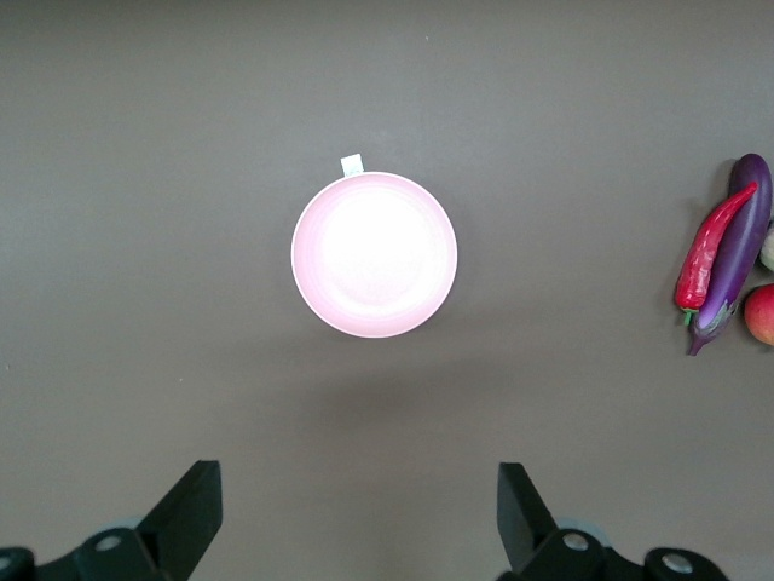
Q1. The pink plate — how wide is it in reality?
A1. My estimate is 0.197 m.

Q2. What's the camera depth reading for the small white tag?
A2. Roughly 0.568 m.

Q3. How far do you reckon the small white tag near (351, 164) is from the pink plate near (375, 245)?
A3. Around 0.102 m, point to point.

